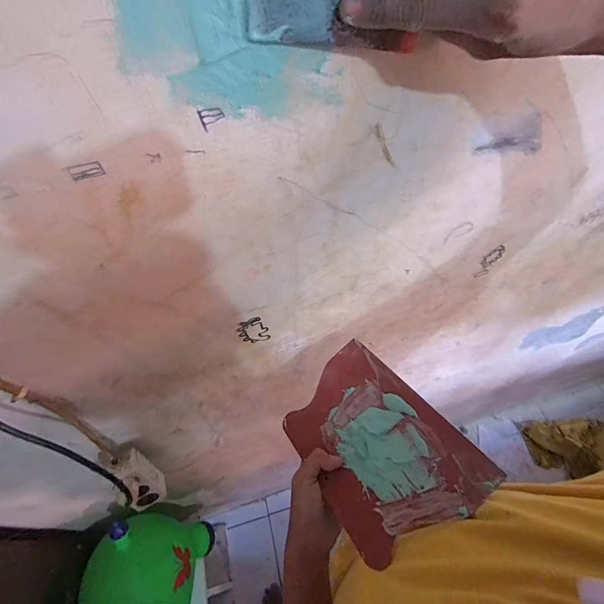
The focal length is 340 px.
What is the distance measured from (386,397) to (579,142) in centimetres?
32.4

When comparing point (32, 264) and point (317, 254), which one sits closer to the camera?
point (32, 264)

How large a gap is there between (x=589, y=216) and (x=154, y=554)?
41.33 inches

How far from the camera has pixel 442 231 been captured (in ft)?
1.26

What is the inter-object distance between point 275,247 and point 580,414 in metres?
1.67

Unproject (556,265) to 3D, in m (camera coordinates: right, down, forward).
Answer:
(0.407, -0.058, 0.539)

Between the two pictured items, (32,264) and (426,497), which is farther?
(426,497)

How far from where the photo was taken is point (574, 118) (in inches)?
12.22

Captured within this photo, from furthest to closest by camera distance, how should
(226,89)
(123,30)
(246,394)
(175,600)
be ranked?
1. (175,600)
2. (246,394)
3. (226,89)
4. (123,30)

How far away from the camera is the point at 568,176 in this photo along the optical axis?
37.5 centimetres

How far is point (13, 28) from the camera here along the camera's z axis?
0.17 meters

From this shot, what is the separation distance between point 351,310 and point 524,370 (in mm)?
875

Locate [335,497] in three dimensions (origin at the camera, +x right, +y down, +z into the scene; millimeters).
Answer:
(35, 200, 345)

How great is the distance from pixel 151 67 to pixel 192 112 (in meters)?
0.03

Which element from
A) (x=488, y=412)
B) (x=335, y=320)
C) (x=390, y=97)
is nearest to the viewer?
(x=390, y=97)

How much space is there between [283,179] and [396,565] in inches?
13.32

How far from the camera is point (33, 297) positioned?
0.29 meters

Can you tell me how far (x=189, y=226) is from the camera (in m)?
0.28

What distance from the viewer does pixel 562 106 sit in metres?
0.30

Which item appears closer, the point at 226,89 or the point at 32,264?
the point at 226,89

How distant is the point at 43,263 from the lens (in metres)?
0.27

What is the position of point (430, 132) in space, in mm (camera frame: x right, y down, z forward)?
(106, -139, 278)

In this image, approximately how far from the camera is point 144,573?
750 millimetres
